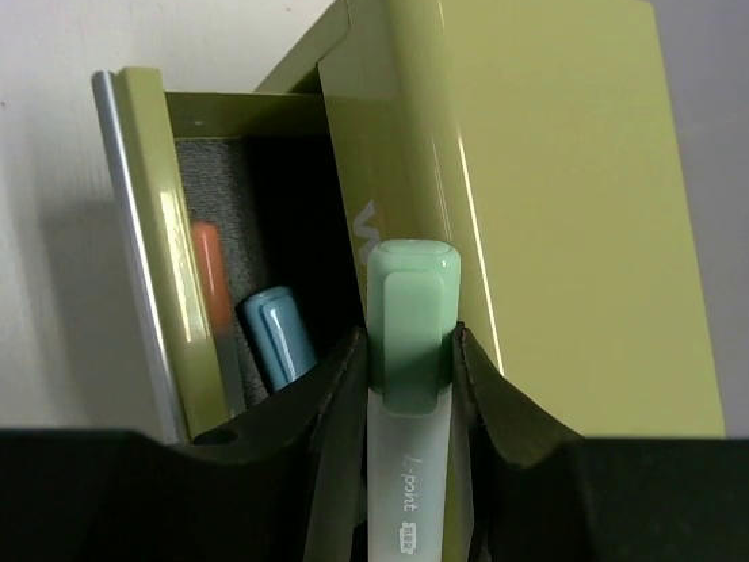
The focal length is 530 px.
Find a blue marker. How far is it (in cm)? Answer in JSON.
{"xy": [278, 335], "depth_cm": 22.9}
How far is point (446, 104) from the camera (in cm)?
16.0
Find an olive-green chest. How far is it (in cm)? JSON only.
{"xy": [542, 179], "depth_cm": 18.0}
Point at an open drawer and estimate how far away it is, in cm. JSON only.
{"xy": [146, 260], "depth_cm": 17.1}
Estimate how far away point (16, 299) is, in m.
0.256
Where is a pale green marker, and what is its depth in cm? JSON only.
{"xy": [411, 355], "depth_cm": 13.3}
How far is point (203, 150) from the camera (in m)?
0.231
